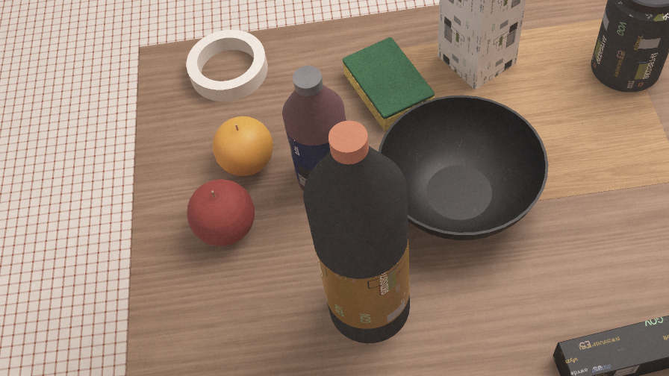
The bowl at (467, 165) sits 0.945 metres from the camera.
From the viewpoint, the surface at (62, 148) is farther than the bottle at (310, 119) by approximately 1.175 metres.
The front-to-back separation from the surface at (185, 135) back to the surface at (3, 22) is 1.256 metres.
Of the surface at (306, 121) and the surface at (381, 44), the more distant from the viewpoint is the surface at (381, 44).
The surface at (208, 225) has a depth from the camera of 0.870 metres.
